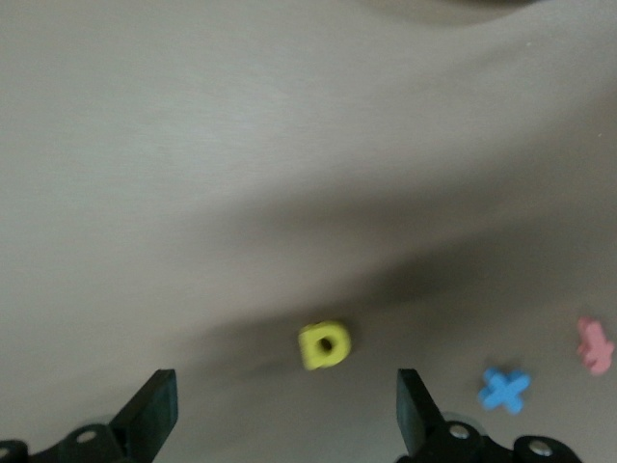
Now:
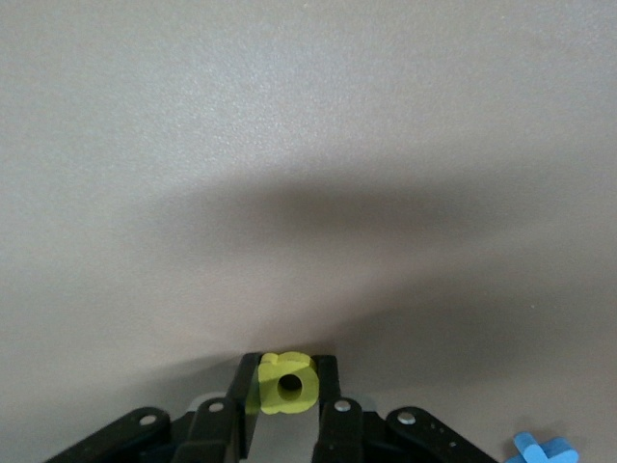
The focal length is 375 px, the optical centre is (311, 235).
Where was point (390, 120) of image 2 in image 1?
[375, 152]
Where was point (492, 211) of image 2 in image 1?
[450, 208]
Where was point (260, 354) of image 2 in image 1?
[297, 324]
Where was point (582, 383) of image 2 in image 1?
[529, 325]
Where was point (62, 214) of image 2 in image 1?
[151, 235]
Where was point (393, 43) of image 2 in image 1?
[372, 101]
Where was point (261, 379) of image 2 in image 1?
[300, 340]
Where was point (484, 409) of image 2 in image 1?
[461, 351]
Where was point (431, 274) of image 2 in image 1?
[413, 256]
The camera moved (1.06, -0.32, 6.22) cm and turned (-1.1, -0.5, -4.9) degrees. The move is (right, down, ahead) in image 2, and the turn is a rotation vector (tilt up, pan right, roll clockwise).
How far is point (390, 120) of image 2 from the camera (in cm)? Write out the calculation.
In image 1: (375, 152)
Lens distortion: small
With the camera's turn undone = (375, 152) rotated by (1.1, 0.5, 4.9) degrees = (386, 150)
Parallax in y = 150 - 120 = 30 px
Pixels from centre = 150 - 235 = -85 px
Depth = (focal length * move down - pixels from centre * move ahead) / parallax = (375 * (-0.32) - (-85) * 6.22) / 30 = (-120 - (-528.7)) / 30 = 408.7 / 30 = 13.6 cm
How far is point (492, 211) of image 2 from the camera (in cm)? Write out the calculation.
In image 1: (450, 208)
Lens distortion: small
With the camera's turn undone = (450, 208) rotated by (1.1, 0.5, 4.9) degrees = (456, 213)
Parallax in x = 456 - 492 = -36 px
Pixels from centre = 456 - 311 = 145 px
Depth = (focal length * move right - pixels from centre * move ahead) / parallax = (375 * 1.06 - 145 * 6.22) / (-36) = (397.5 - 901.9) / (-36) = -504.4 / (-36) = 14.0 cm
